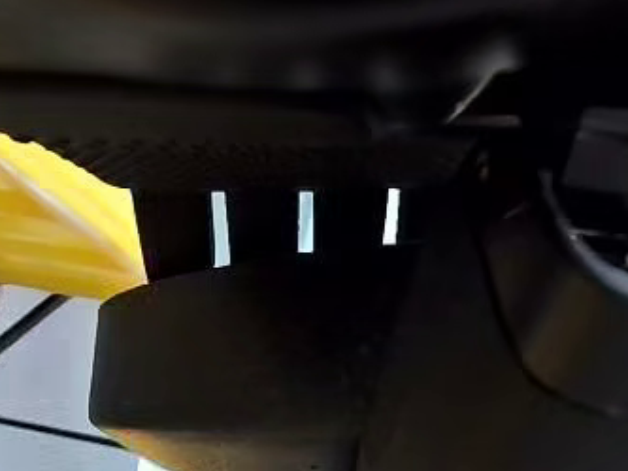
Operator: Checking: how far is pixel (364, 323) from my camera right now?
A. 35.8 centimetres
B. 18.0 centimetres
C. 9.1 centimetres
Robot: C
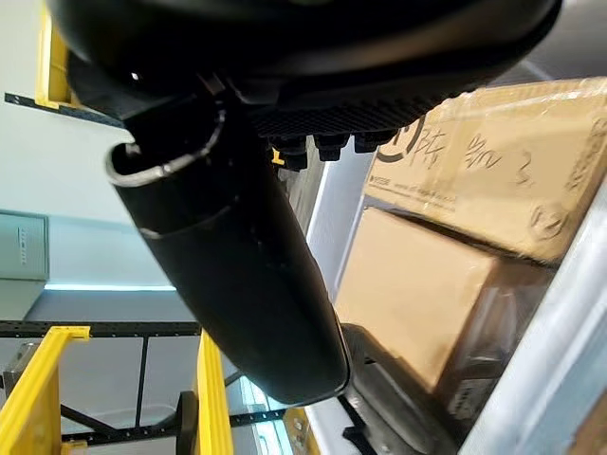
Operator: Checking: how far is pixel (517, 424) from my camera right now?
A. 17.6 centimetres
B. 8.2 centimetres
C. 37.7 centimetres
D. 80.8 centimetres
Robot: A
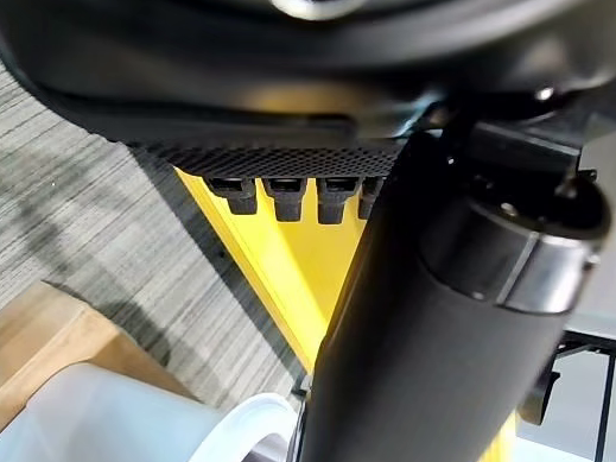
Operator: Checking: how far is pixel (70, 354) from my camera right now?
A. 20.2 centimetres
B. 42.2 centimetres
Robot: B
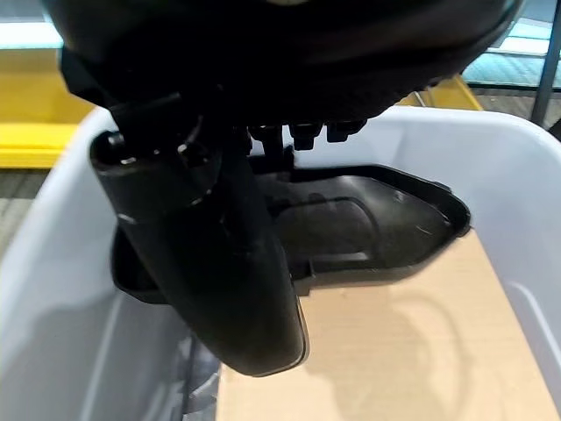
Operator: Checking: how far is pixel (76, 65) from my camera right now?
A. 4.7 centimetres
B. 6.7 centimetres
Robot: A
